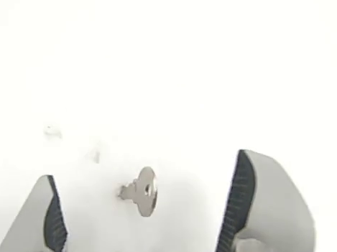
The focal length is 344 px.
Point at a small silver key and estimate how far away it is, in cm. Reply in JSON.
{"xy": [144, 191], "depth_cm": 15.6}
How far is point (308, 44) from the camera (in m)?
0.18
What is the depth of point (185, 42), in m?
0.17
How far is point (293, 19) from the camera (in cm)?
18.5
